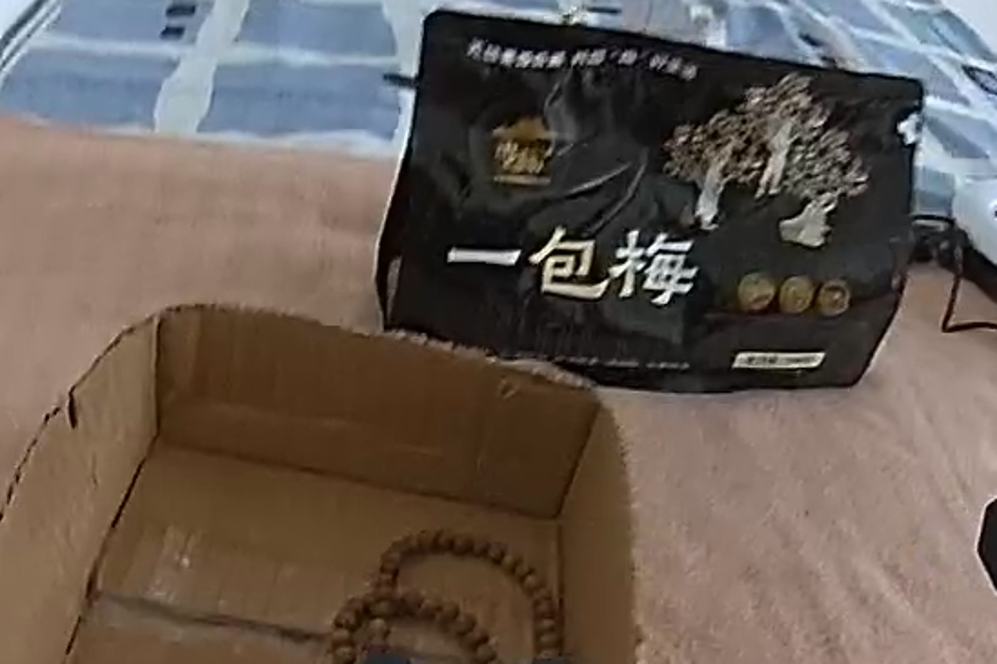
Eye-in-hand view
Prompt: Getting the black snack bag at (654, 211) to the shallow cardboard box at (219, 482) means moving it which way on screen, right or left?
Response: Left.

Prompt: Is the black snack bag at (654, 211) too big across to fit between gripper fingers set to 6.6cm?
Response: Yes.

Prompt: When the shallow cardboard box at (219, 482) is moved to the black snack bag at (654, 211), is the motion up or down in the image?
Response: Up.

